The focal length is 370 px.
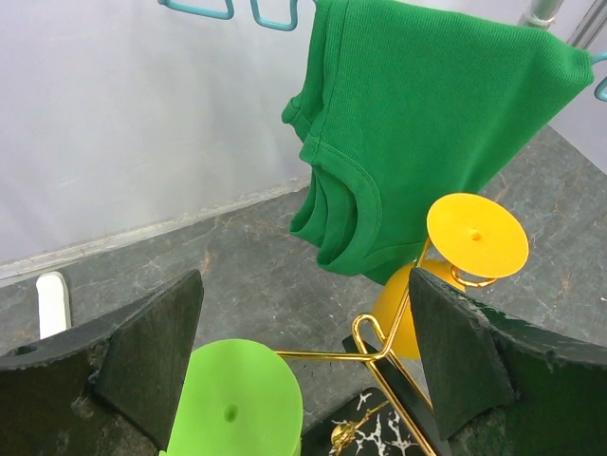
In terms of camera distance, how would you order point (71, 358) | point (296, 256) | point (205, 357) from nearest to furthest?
1. point (71, 358)
2. point (205, 357)
3. point (296, 256)

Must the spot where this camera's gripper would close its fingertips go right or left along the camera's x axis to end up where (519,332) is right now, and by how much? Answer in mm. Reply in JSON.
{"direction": "right", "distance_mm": 50}

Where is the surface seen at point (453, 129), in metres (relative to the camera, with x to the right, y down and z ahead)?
(0.105, -0.071, 0.266)

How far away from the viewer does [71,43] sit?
327mm

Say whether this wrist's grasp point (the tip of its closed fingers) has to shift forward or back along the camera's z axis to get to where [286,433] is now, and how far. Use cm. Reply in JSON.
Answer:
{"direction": "forward", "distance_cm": 3.4}

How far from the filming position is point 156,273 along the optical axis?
0.536 metres

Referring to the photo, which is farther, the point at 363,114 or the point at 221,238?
the point at 221,238

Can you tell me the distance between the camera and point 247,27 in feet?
1.254

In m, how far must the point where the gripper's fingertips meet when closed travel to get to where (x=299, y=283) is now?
0.401

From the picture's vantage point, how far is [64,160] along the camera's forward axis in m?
0.417

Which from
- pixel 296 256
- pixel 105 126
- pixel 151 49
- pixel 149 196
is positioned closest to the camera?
pixel 151 49

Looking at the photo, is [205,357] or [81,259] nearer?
[205,357]

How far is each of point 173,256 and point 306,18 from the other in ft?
1.213

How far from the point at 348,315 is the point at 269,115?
0.295m

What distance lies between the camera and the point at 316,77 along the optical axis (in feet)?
0.858

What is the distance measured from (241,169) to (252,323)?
8.76 inches

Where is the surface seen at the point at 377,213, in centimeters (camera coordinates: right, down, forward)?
(6.4, -1.3, 34.8)

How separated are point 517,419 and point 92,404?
0.084 meters

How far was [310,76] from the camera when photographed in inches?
10.36

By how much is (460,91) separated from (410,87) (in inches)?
1.30

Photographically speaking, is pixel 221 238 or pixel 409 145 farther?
pixel 221 238

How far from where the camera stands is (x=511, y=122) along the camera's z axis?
0.252m

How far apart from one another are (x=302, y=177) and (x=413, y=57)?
1.311 ft

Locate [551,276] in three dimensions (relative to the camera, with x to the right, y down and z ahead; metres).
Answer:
(0.387, 0.079, 0.586)

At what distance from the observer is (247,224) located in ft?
1.948

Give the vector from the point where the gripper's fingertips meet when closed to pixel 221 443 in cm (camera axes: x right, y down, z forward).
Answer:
(-4.1, 8.7, 3.1)

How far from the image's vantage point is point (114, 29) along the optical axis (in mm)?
333
